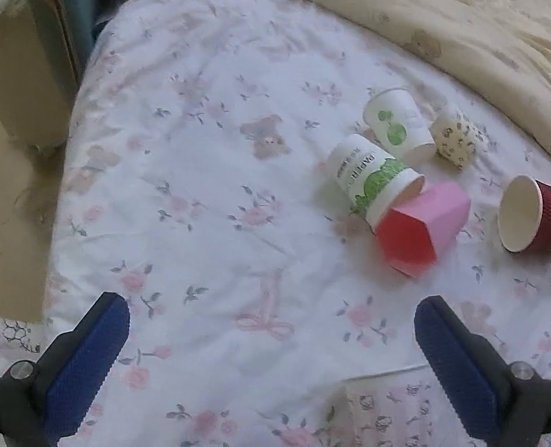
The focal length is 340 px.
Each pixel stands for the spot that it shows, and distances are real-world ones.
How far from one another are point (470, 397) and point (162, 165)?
334 mm

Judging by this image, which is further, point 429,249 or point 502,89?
point 502,89

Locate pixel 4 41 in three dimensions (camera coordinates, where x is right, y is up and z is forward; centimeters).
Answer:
(-58.4, 37.9, 48.3)

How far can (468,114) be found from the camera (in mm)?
435

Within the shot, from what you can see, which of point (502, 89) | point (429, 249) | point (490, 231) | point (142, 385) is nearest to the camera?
point (142, 385)

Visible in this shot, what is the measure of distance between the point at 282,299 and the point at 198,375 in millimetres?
95

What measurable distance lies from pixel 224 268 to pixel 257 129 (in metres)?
0.177

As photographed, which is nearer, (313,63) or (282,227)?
(282,227)

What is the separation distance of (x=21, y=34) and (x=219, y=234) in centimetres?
63.8

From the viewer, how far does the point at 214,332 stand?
0.264 meters

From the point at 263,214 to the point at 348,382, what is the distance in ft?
0.574

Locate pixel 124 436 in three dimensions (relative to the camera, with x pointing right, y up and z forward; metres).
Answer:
(-0.106, -0.153, 0.192)

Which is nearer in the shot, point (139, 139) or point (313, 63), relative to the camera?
point (139, 139)

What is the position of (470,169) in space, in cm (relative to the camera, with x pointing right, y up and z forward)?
(25.8, 6.7, 39.8)

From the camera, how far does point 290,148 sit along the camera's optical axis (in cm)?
38.0

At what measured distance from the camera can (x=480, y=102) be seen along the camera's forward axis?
45.9cm

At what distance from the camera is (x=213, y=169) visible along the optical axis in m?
0.350

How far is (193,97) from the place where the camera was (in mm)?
402

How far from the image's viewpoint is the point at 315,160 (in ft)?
1.232

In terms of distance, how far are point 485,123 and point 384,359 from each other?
0.382 meters

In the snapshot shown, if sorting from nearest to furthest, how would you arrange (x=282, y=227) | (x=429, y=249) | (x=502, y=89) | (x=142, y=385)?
(x=142, y=385) → (x=429, y=249) → (x=282, y=227) → (x=502, y=89)

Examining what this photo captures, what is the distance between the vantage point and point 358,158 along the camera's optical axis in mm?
313

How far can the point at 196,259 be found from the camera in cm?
29.6
